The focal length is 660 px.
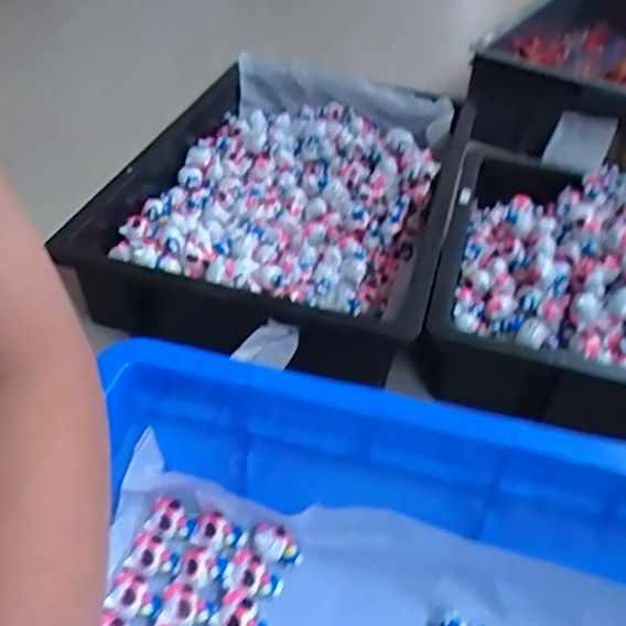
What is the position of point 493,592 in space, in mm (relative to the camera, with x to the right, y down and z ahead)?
(117, 181, 429)

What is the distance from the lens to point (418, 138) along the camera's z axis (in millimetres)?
791

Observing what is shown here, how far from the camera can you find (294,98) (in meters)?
0.843

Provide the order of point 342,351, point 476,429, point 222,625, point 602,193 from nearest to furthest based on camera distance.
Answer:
point 476,429 < point 222,625 < point 342,351 < point 602,193

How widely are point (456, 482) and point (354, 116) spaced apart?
54.3 cm

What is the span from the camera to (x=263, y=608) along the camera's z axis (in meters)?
0.419

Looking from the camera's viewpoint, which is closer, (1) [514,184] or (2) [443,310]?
(2) [443,310]

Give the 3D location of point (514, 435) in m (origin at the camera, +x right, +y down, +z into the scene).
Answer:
(0.108, 0.066, 0.354)

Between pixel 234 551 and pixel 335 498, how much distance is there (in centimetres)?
7.8

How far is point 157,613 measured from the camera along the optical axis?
15.95 inches

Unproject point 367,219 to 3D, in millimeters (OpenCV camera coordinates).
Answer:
(56, -95, 678)

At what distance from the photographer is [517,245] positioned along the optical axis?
0.591m

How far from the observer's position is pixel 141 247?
59.4 centimetres

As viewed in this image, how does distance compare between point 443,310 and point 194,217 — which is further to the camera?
point 194,217

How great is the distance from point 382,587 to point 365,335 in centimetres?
17.8

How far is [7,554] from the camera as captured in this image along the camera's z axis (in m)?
0.221

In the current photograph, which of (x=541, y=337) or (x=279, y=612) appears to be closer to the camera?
(x=279, y=612)

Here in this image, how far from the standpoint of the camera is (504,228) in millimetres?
619

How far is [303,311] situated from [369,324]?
0.175ft

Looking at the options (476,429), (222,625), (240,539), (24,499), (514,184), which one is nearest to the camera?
(24,499)

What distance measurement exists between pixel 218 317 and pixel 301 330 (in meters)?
0.070

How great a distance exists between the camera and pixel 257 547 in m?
0.429

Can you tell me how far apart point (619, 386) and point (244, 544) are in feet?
0.930
